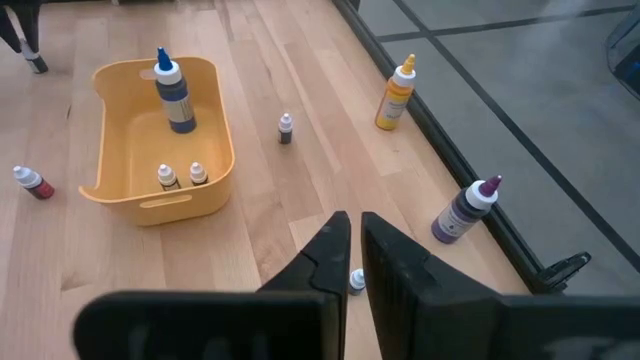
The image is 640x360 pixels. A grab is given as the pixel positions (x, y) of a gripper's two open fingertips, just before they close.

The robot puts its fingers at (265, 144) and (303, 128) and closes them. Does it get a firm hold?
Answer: Yes

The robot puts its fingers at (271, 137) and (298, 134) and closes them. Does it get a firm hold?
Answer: Yes

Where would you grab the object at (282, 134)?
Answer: [[271, 134], [298, 135]]

